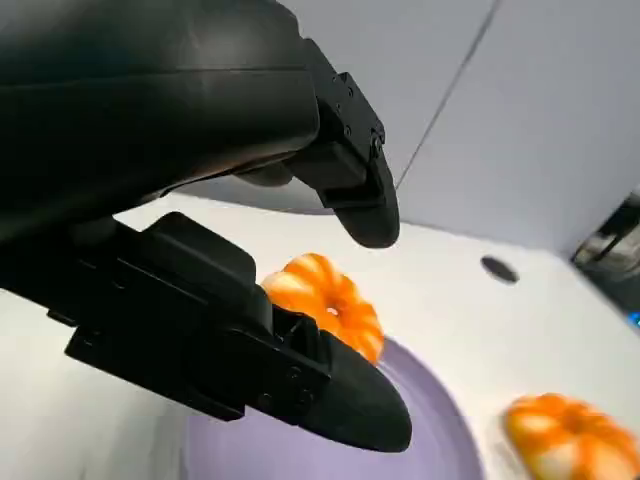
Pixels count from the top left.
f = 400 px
the orange-and-white striped bread at pixel (326, 301) z distance from camera: 263 mm.
the point at (128, 461) observed depth: 222 mm.
camera proximity the lilac plate at pixel (440, 430) vs the point at (592, 280): The lilac plate at pixel (440, 430).
the point at (543, 73) camera distance: 425 mm.
line length the lilac plate at pixel (440, 430) to the orange-and-white striped bread at pixel (326, 301): 132 mm.
